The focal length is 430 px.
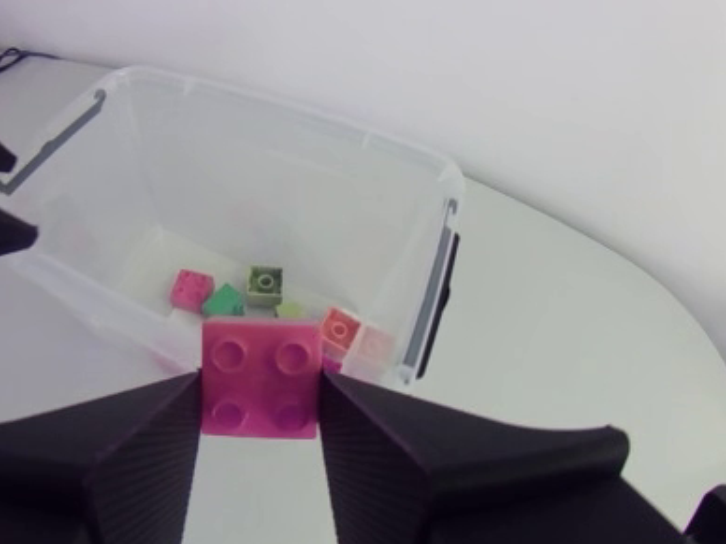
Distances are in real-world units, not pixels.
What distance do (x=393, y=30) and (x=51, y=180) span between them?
39.2 cm

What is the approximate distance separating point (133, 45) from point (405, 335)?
0.628 meters

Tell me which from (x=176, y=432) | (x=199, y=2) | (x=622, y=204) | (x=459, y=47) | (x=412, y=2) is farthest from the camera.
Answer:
(x=622, y=204)

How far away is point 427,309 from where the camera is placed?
0.220 m

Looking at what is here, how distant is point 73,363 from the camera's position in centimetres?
30.6

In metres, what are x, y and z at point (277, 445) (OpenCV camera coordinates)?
(-0.063, 0.140, 0.316)

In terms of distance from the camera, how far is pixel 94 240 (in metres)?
0.312

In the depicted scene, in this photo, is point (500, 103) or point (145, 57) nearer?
point (500, 103)

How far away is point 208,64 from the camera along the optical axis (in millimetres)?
538

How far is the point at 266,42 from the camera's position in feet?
1.603

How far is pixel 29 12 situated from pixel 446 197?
818mm

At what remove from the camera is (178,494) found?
7.2 centimetres

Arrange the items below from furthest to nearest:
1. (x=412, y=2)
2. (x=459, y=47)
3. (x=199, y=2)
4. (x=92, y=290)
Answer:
(x=199, y=2) > (x=459, y=47) > (x=412, y=2) > (x=92, y=290)

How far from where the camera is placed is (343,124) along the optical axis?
274mm

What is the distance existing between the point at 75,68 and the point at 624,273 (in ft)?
3.068

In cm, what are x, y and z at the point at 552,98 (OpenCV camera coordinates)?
(23.2, -19.7, 43.6)

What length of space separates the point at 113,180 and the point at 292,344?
30.3cm

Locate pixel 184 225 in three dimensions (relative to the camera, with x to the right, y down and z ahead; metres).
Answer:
(-0.172, -0.046, 0.386)

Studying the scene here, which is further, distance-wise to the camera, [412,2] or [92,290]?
[412,2]

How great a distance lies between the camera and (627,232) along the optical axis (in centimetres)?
52.8

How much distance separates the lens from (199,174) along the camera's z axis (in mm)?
333

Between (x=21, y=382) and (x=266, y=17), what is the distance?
0.501 metres

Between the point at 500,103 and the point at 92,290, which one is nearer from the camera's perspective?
the point at 92,290
